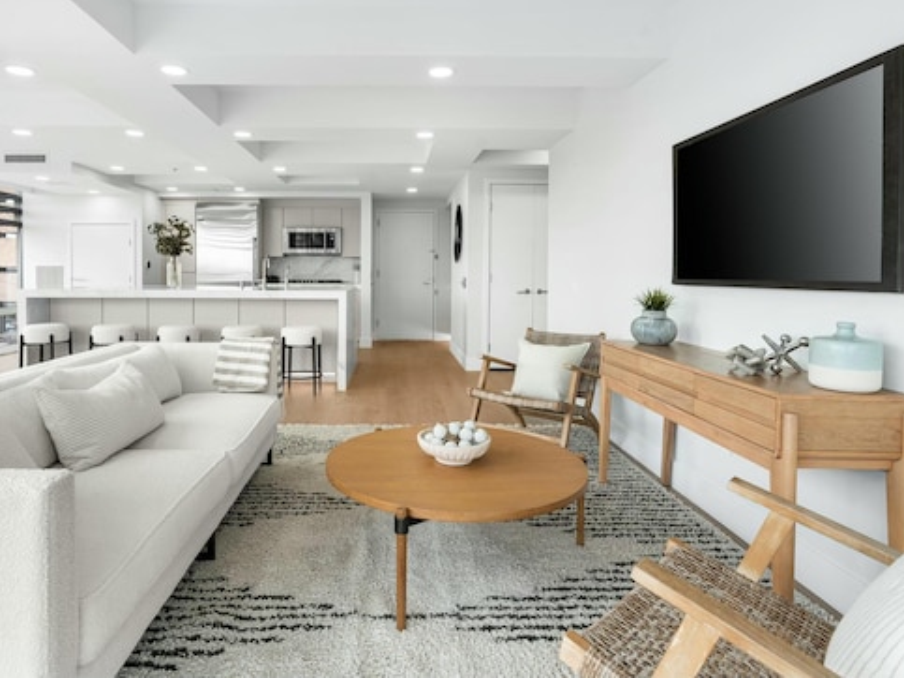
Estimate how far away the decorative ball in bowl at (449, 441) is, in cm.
216.6
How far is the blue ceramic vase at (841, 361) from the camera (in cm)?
169.4
